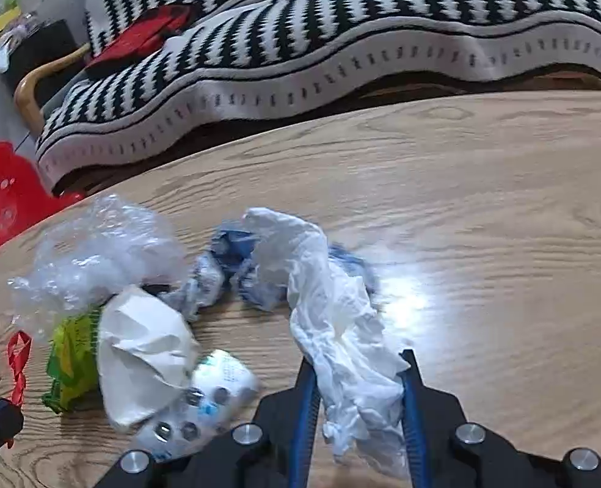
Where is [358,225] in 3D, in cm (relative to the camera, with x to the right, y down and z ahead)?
(4.5, -1.5, 28.7)

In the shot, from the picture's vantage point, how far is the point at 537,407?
15.9 centimetres

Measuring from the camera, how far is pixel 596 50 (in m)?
0.575

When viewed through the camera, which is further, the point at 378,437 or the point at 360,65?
the point at 360,65

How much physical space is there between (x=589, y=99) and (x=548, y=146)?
0.137 metres

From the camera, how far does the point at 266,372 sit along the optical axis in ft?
0.748

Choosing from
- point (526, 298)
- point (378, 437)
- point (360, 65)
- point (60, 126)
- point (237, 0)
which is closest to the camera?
point (378, 437)

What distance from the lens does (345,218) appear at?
11.64 inches

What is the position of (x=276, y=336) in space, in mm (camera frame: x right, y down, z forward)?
(-16, 61, 243)

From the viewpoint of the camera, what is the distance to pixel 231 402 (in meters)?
0.209

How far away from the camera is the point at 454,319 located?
0.211m

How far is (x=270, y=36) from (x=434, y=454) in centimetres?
80.8

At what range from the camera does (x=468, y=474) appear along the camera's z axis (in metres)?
0.059

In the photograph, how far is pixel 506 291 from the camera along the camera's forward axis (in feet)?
0.693

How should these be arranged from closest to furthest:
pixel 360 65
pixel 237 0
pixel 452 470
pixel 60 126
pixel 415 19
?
pixel 452 470 → pixel 415 19 → pixel 360 65 → pixel 60 126 → pixel 237 0

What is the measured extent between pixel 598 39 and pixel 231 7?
1046 mm

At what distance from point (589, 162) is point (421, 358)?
24.4 centimetres

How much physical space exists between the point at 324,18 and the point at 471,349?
72.2 centimetres

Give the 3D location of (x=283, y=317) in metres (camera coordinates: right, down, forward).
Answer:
(-0.012, 0.049, 0.252)

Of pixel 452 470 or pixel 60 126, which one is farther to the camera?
pixel 60 126

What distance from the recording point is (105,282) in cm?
21.5

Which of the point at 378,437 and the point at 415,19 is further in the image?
the point at 415,19

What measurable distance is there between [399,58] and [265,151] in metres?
0.463
